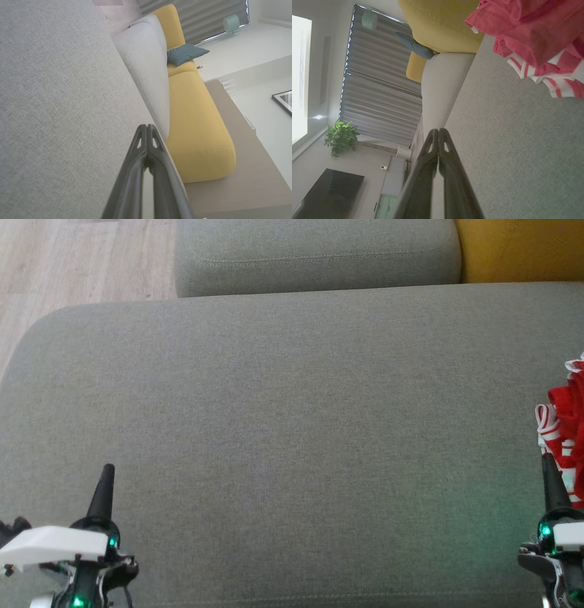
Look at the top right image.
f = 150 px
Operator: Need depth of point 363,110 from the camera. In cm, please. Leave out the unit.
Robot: 400.9
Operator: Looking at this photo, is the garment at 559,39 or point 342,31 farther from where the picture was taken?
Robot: point 342,31
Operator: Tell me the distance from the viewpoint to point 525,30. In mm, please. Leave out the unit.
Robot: 108
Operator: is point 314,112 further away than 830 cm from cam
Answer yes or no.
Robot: No
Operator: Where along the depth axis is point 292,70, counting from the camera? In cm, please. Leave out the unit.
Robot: 238.6
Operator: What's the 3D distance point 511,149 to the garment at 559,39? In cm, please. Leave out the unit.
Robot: 12.6
